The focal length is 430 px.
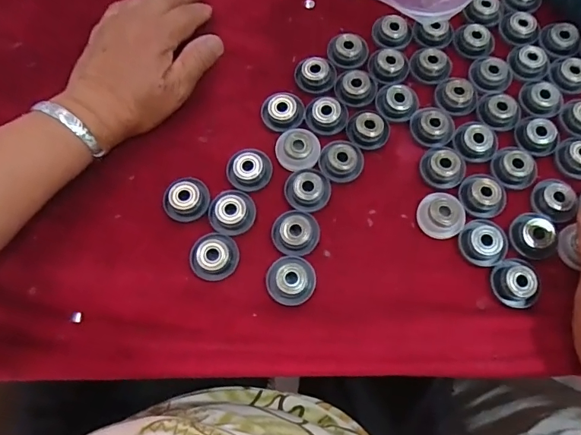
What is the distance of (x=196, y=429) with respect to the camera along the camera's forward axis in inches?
9.99

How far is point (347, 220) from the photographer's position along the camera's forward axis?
0.314 m

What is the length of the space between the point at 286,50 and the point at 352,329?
235 mm

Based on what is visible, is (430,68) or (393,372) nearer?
(393,372)

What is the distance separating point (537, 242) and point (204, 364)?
0.791ft

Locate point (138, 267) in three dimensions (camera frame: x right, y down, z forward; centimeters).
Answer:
(-10.8, 3.6, 31.3)

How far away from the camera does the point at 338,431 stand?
0.396m

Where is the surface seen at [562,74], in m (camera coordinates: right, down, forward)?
(0.220, -0.116, 0.341)

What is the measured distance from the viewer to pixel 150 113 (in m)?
0.327

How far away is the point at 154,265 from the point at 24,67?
21.4 centimetres

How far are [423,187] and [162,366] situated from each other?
0.225 metres

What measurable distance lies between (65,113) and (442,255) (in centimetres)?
27.9

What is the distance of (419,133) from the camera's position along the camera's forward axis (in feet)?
1.096

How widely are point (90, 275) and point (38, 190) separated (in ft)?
0.220

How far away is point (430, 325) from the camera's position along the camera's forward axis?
0.285m

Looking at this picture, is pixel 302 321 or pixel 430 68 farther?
pixel 430 68

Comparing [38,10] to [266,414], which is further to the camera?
[38,10]

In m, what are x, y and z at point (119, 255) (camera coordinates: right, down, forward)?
(-0.122, 0.027, 0.314)

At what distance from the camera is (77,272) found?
12.21 inches

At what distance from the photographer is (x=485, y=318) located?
28.8cm

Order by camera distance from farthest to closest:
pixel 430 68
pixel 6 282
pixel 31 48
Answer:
pixel 31 48 > pixel 430 68 > pixel 6 282

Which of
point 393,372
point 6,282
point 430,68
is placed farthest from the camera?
point 430,68

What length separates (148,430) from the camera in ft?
0.797
